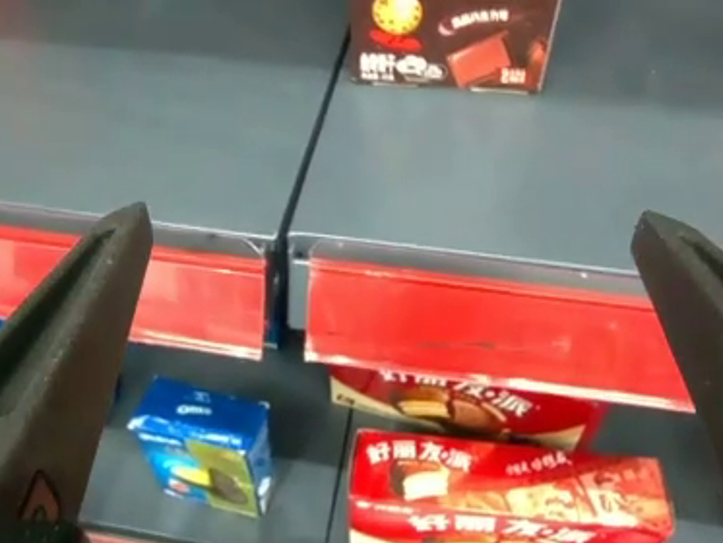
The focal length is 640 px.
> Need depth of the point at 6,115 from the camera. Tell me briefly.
Somewhere near 11.2 inches.
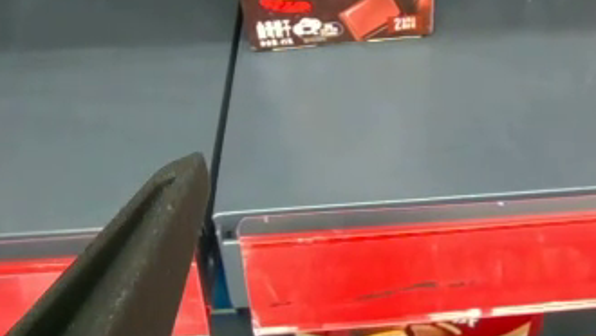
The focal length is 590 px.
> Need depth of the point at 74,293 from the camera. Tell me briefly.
Somewhere near 3.5 inches.
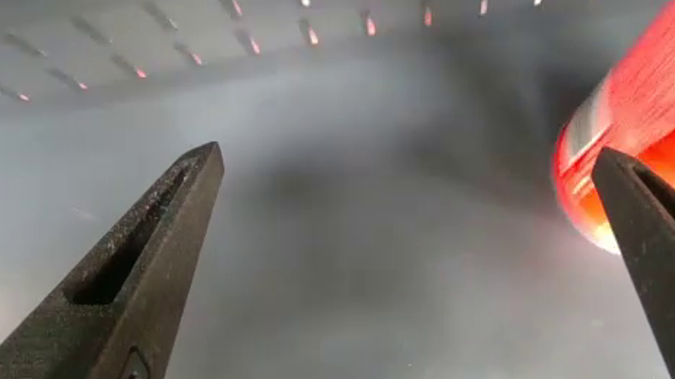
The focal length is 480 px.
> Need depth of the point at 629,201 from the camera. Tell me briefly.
Somewhere near 4.1 inches.
